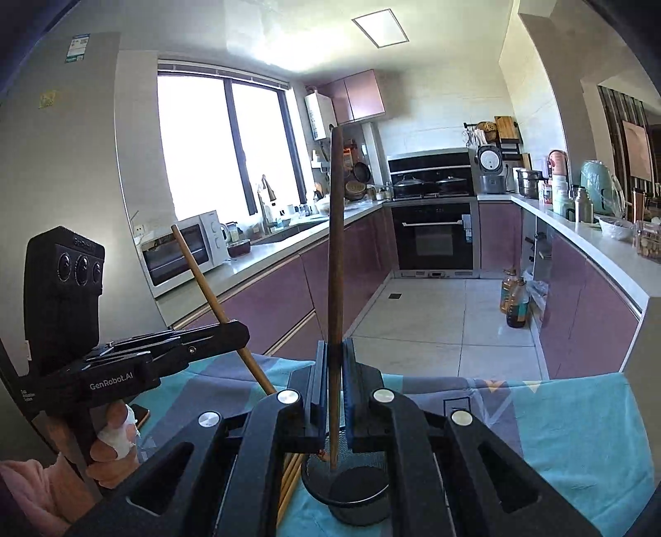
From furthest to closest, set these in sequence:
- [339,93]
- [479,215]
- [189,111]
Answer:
1. [339,93]
2. [479,215]
3. [189,111]

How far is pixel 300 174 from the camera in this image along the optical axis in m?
2.255

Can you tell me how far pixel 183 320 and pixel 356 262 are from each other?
4.244ft

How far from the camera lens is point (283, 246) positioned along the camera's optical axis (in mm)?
1122

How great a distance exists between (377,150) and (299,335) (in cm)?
220.9

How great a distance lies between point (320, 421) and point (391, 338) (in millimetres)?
1640

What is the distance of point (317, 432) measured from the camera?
0.064 m

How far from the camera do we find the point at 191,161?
126.2 cm

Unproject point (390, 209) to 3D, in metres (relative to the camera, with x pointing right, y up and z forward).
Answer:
(0.531, 0.702, 2.222)

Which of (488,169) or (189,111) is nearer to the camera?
(189,111)

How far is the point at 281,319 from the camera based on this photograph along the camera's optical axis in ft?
3.546

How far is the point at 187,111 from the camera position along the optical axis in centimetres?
115.1

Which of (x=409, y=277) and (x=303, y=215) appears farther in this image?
(x=409, y=277)

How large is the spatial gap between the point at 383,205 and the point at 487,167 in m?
1.114

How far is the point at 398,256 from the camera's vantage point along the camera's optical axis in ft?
7.831

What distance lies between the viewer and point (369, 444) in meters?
0.064

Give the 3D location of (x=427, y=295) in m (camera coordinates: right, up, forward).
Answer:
(0.803, -0.082, 2.044)

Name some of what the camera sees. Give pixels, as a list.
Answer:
- refrigerator (78, 47)
- cup (351, 491)
